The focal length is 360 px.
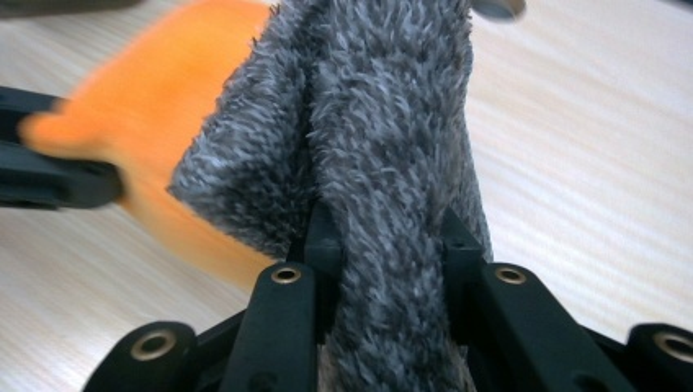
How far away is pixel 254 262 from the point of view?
0.357 ft

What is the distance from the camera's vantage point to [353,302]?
0.074 meters

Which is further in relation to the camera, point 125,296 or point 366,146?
point 125,296

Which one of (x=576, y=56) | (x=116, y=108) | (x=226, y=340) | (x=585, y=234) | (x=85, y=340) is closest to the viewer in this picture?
(x=226, y=340)

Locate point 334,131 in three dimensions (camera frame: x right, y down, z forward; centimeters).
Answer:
(-0.3, -1.5, 8.1)

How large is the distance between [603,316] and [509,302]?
0.172m

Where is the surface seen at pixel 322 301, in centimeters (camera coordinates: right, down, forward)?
(-0.5, 2.3, 7.6)

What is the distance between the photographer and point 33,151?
11.2 cm

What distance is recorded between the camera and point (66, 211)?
0.641ft

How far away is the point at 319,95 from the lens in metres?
0.083

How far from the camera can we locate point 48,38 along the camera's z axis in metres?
0.245

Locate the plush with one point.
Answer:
(164,90)

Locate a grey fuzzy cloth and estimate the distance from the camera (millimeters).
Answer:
(384, 105), 77 millimeters

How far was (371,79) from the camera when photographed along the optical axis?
7.8cm

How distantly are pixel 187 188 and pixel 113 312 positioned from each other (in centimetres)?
13.6

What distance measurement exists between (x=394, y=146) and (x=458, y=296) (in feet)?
0.116

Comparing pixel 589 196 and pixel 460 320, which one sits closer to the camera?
pixel 460 320

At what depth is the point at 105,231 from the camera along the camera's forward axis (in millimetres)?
192

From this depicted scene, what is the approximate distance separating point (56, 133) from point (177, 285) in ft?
0.320
